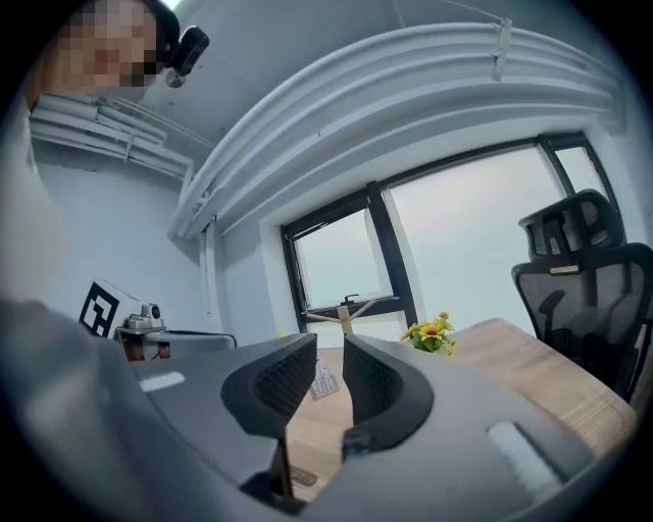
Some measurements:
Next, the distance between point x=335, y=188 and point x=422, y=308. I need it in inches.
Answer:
41.7
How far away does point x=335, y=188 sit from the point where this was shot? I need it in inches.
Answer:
41.9
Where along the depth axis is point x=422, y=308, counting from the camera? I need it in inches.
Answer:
37.0
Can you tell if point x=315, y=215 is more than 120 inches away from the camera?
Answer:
no
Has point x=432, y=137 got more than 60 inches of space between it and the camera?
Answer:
no
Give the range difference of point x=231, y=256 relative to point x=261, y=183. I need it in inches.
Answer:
13.5
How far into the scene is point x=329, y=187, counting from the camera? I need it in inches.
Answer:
40.7
